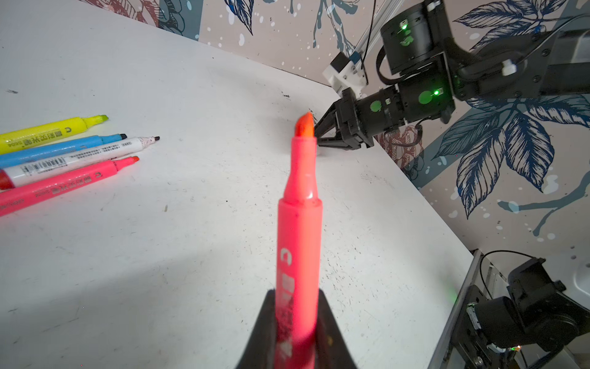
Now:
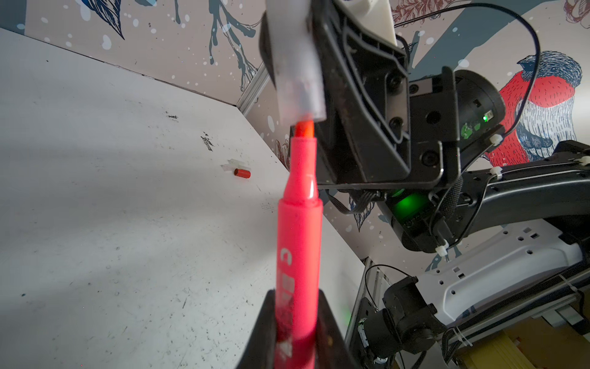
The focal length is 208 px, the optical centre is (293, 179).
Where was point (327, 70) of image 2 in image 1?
moved
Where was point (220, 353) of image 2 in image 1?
[339, 279]
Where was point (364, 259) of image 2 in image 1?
[473, 251]
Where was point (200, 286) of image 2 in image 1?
hidden
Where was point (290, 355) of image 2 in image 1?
on the gripper
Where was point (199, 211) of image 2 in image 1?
hidden
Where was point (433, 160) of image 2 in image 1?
moved
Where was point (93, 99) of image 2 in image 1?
[239, 83]
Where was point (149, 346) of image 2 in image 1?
hidden
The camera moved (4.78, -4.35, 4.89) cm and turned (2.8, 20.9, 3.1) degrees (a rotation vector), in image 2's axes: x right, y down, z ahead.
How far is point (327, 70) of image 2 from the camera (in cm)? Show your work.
Match in image 1: it moved, so can't triangulate
Depth by eye ≈ 6.8 cm
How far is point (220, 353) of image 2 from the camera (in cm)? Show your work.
Match in image 1: (339, 279)
Lens distortion: small, but non-square pixels can throw off triangulation
Depth by eye ≈ 23.5 cm
